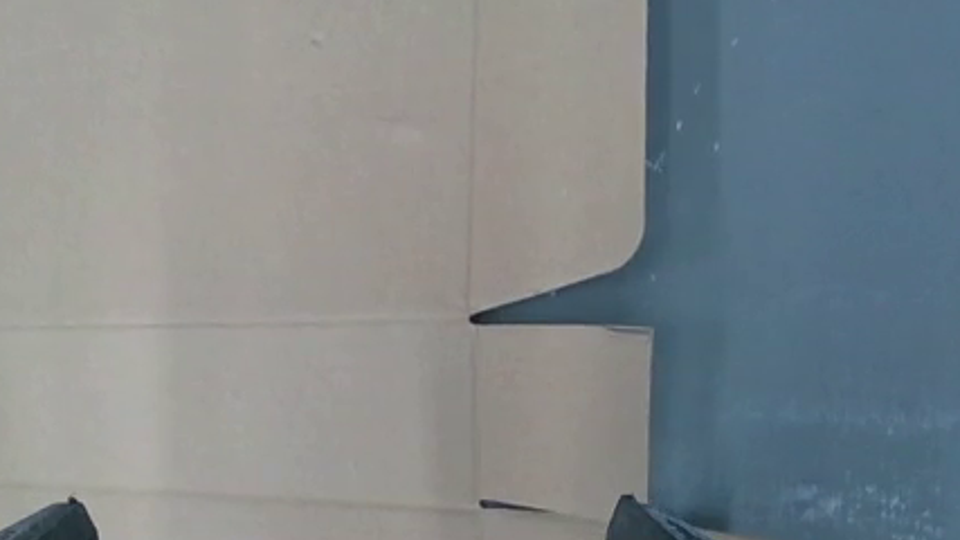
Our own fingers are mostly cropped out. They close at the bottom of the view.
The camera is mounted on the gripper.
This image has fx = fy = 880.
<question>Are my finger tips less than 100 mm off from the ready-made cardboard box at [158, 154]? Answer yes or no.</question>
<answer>No.</answer>
